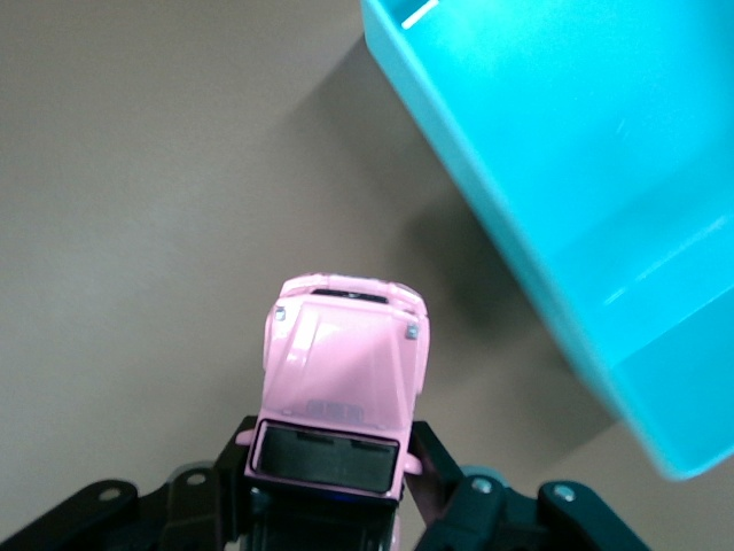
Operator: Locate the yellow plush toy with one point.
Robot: The camera can't see the yellow plush toy from here.
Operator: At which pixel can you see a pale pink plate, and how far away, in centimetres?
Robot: I'd need a view that shows the pale pink plate, and this one doesn't.
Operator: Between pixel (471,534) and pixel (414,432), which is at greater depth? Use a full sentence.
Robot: In terms of distance to the camera, between pixel (471,534) and pixel (414,432) the larger belongs to pixel (414,432).
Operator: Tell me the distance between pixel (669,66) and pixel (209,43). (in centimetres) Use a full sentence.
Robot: The distance separating pixel (669,66) and pixel (209,43) is roughly 29.5 cm.
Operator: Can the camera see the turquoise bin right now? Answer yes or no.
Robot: yes
